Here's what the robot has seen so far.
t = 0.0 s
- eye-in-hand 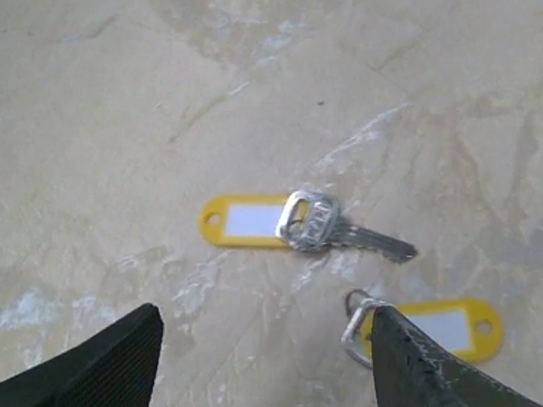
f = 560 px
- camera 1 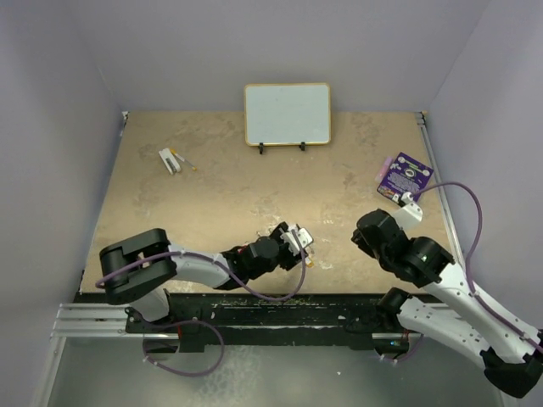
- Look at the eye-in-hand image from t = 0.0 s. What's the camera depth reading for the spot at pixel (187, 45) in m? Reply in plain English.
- The spot at pixel (187, 45) lies at roughly 0.270 meters from the camera.
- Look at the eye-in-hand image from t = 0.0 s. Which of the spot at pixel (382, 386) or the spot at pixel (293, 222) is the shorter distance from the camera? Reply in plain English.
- Comparing how far the spot at pixel (382, 386) and the spot at pixel (293, 222) are from the camera, the nearer is the spot at pixel (382, 386).
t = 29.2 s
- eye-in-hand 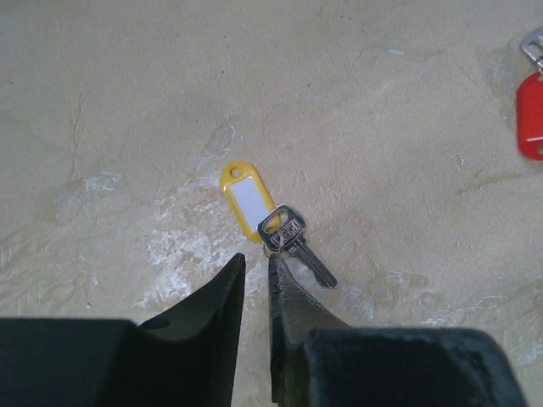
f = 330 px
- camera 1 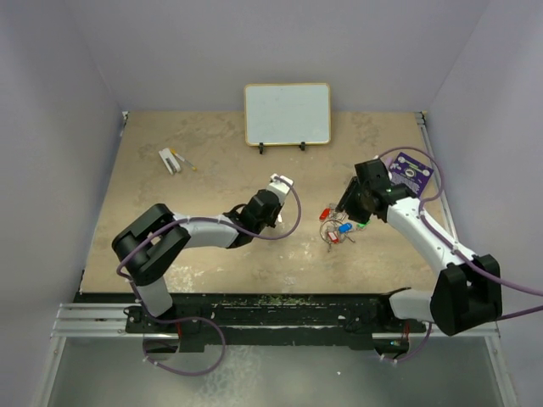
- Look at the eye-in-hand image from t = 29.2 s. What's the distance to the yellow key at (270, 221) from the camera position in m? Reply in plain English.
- Measured from the camera, the yellow key at (270, 221) is 0.184 meters away.
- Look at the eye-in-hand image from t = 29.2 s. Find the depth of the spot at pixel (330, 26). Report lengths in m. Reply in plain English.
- The camera sees the spot at pixel (330, 26) at a depth of 0.199 meters.
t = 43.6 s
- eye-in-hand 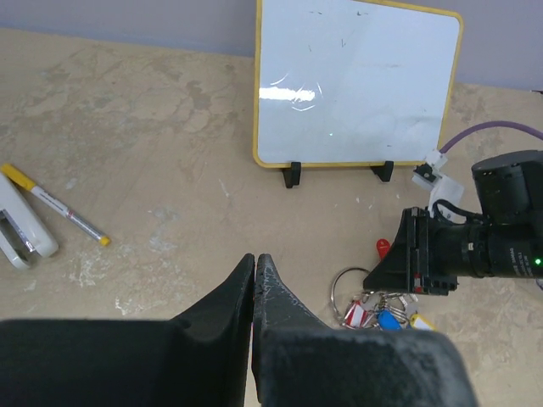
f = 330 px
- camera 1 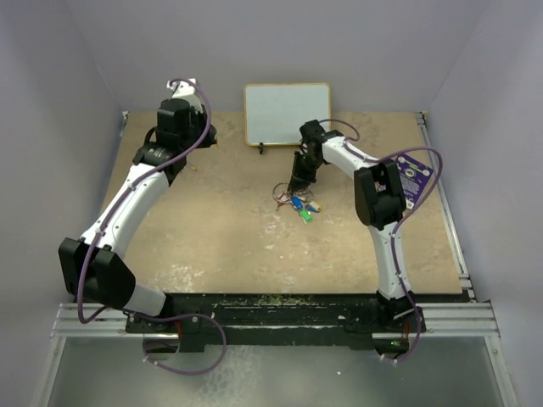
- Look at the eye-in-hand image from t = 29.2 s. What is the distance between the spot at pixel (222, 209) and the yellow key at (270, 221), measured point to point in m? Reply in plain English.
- Straight-line distance, the spot at pixel (222, 209) to the yellow key at (270, 221): 0.029 meters.
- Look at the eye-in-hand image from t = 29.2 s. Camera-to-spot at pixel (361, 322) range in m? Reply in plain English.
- From the lens, the spot at pixel (361, 322) is about 0.172 meters away.
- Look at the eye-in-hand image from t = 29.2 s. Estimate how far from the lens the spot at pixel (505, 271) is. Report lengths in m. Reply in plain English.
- Seen from the camera, the spot at pixel (505, 271) lies at a depth of 0.169 meters.
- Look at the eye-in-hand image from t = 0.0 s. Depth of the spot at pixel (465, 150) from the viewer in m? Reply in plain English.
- The spot at pixel (465, 150) is at a depth of 0.219 meters.
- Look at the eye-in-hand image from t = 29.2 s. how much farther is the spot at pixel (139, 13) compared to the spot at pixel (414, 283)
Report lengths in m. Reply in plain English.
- The spot at pixel (139, 13) is farther from the camera than the spot at pixel (414, 283) by 0.041 meters.
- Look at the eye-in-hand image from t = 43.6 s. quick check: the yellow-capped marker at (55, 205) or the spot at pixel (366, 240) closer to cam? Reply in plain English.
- Checking the yellow-capped marker at (55, 205) against the spot at pixel (366, 240), the one with less depth is the yellow-capped marker at (55, 205).
